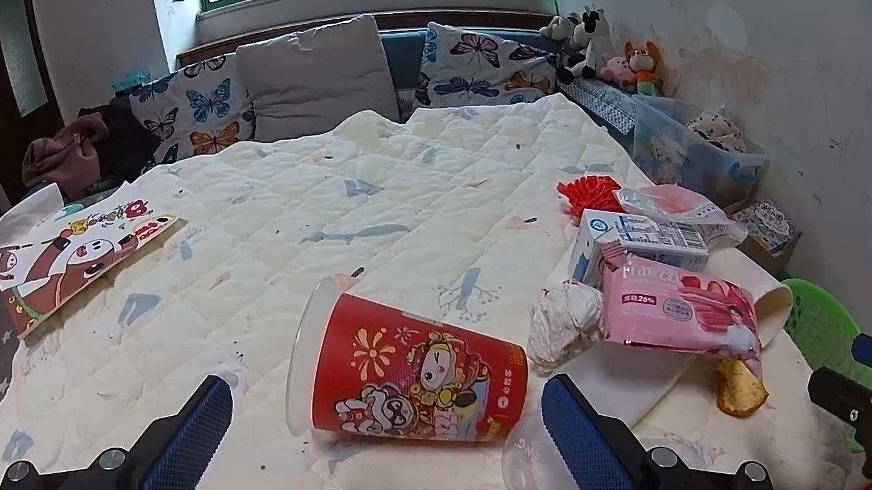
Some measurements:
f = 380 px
If x-coordinates increased from the right edge toward the left edge, would the red printed cup have a higher x-coordinate than the crumpled tissue?
yes
After img = np.fliplr(img), which side of the crumpled tissue is the red printed cup on, left or right?
right
Measuring sideways from the pink snack wrapper, which edge of the frame, left or right, could a ruler reach in the shortest distance?
right
